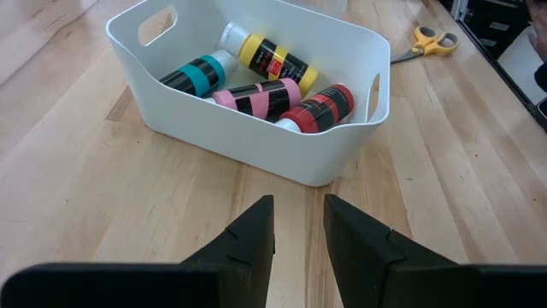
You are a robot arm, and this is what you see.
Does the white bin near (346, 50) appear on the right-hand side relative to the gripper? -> yes
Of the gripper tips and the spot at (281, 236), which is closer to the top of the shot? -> the gripper tips
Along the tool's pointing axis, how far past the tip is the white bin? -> 0.183 meters
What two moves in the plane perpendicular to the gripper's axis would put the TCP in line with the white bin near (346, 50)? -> right by 0.056 meters, up by 0.060 meters
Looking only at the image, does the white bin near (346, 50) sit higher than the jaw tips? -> yes
